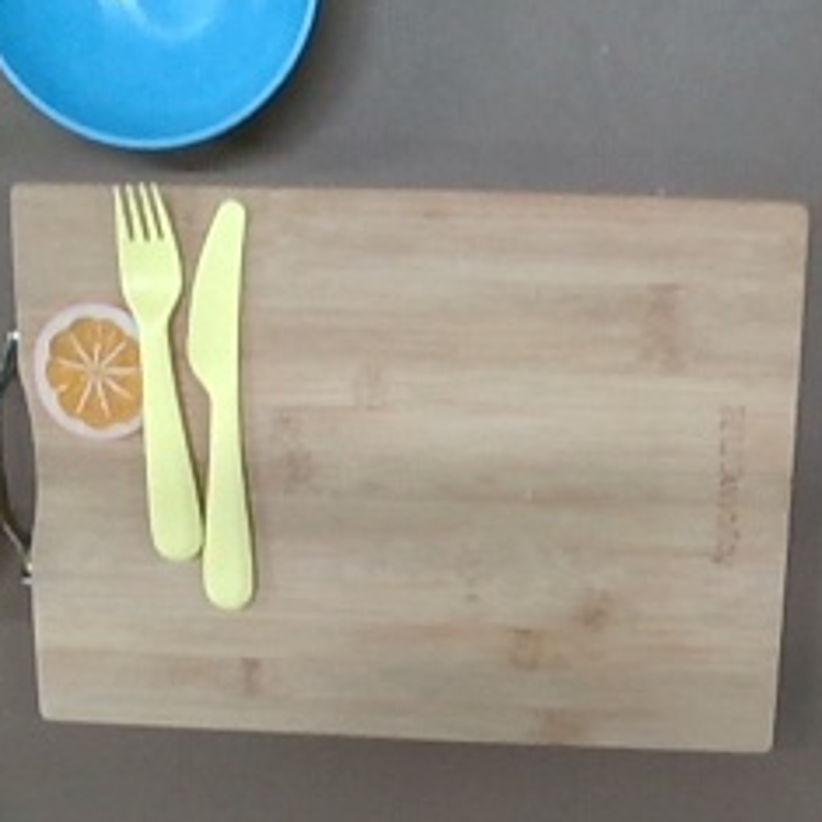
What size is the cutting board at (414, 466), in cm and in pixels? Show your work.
Physical size ≈ 32.3 cm
Opposite edges: (31, 453), (793, 479)
Size in the image = sqrt((793 - 31)^2 + (479 - 453)^2) = 762 px
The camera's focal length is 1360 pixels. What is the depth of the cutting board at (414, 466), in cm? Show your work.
Distance from the camera = focal length * physical size / size in the image = 1360 * 32.3 / 762 = 57.6 cm
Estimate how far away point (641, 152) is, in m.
0.555
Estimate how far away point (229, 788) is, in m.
0.622
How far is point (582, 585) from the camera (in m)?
0.581
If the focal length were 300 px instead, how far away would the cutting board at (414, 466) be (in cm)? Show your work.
Distance from the camera = focal length * physical size / size in the image = 300 * 32.3 / 762 = 12.7 cm
